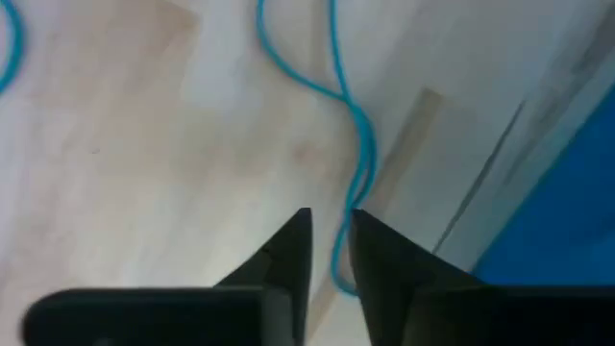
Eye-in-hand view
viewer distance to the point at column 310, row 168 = 13.4 cm
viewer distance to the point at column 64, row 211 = 12.9 cm
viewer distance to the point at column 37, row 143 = 12.1 cm
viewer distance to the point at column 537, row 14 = 12.4 cm
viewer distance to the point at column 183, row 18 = 11.3 cm
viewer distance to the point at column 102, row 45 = 11.3 cm
